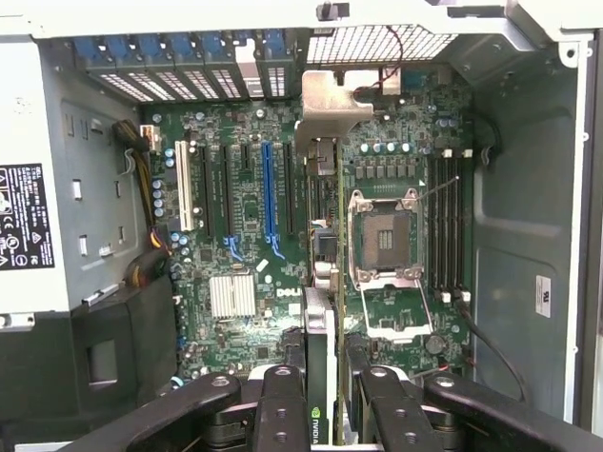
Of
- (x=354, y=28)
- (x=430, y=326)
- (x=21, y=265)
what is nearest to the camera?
(x=21, y=265)

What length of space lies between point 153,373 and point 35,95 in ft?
0.708

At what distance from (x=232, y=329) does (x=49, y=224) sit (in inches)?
8.11

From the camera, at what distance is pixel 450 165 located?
0.372 meters

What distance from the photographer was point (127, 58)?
25.1 cm

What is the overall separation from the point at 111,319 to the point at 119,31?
181 millimetres

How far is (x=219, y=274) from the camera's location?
0.376 meters

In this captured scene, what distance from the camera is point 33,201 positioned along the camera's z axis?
0.737ft

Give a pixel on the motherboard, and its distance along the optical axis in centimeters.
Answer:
(226, 322), 38.0 centimeters

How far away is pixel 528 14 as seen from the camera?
225 millimetres

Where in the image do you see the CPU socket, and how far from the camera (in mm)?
(383,237), 377 mm

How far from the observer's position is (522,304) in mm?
307

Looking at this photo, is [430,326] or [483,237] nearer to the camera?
[430,326]

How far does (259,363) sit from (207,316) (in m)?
0.073

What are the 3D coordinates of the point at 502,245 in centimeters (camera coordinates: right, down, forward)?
(18.1, 1.8, 33.5)

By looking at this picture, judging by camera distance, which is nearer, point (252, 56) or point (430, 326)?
point (252, 56)

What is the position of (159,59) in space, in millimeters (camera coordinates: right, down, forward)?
(-96, -113, 253)

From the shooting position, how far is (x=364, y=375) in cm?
10.8

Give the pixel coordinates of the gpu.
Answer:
(327, 284)

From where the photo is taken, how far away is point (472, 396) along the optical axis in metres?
0.094
